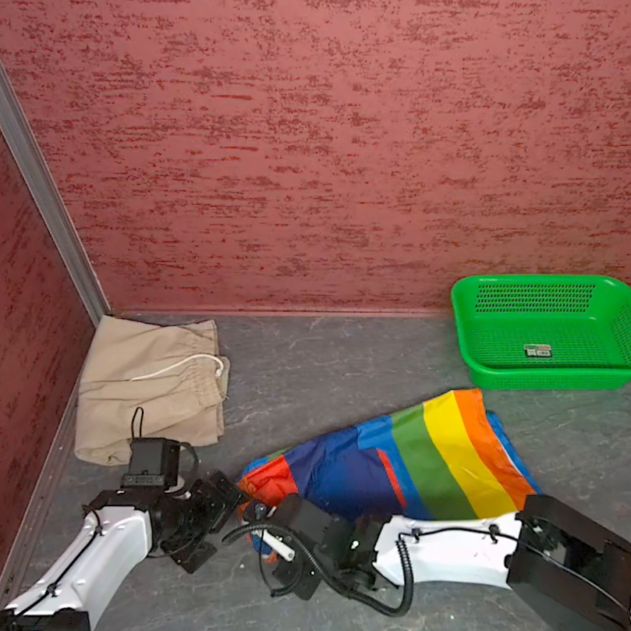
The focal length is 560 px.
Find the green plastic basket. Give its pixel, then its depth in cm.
(586, 334), 121.2 cm
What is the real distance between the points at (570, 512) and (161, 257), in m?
0.933
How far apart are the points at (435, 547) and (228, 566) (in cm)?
42.7
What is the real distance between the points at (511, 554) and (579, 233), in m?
0.807
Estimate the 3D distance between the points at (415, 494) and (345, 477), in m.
0.122
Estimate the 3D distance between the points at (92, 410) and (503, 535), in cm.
81.5
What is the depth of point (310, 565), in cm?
67.2
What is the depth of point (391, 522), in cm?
64.6
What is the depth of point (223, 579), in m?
0.874
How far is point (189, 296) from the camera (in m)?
1.235
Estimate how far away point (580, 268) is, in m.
1.181
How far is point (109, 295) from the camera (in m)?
1.242
